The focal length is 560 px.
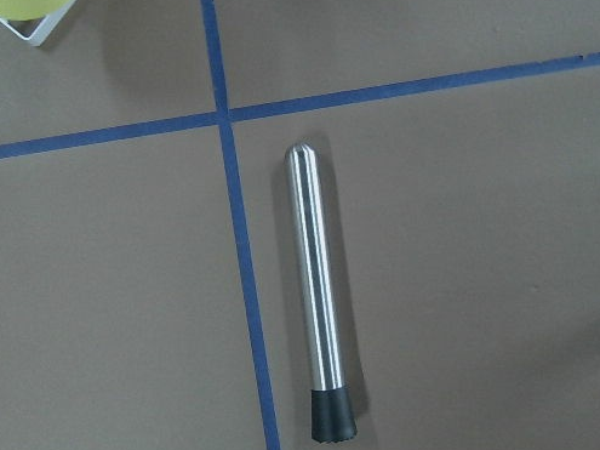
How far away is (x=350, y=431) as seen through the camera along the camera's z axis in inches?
15.03

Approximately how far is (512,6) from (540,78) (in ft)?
0.18

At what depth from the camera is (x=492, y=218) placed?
41.1 centimetres

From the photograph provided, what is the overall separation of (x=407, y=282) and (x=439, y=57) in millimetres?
165

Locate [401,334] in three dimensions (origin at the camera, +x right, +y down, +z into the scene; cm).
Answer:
(7.4, 8.0, 40.8)

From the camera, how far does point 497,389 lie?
0.41m

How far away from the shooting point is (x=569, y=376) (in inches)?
15.97

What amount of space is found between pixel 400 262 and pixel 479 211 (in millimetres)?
68

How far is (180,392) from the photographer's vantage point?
406mm

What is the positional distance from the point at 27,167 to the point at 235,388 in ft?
0.73

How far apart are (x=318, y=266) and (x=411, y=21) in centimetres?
19.2

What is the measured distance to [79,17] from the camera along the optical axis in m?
0.42

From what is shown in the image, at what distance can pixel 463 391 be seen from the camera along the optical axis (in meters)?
0.41

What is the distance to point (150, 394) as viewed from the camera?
40.6 cm

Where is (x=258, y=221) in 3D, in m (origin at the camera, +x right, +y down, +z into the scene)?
(-0.030, -0.003, 0.411)

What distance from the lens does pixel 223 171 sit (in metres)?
0.41

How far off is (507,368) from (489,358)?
0.049ft

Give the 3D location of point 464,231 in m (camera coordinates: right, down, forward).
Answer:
(0.120, 0.004, 0.411)
